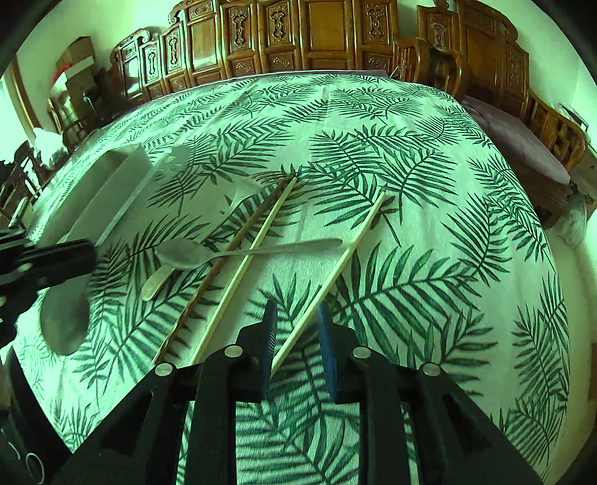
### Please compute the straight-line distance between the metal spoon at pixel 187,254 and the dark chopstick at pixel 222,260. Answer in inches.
Approximately 1.2 in.

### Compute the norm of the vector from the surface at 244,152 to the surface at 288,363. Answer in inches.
Approximately 9.3 in.

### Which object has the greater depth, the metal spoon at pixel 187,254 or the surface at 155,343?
The metal spoon at pixel 187,254.

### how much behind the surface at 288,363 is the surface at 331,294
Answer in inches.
Approximately 0.9 in.

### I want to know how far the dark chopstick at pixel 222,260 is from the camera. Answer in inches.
Approximately 6.8 in.

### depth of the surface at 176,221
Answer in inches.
Approximately 8.1 in.

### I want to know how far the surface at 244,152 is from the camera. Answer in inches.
Approximately 10.2 in.

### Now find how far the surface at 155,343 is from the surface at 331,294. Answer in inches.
Approximately 5.4 in.

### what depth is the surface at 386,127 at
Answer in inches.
Approximately 10.6 in.

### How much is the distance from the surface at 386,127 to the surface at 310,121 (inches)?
Approximately 4.3 in.

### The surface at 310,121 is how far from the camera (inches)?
Approximately 11.4 in.

